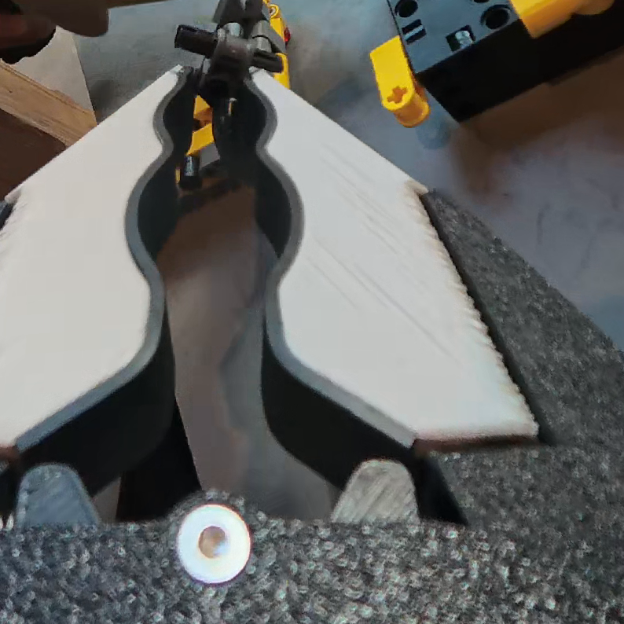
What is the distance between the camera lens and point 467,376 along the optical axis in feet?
0.255

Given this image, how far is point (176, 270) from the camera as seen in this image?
0.197 meters

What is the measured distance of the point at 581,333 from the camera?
0.267 feet

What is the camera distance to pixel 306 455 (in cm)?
8.2

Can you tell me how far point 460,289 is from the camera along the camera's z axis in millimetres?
87
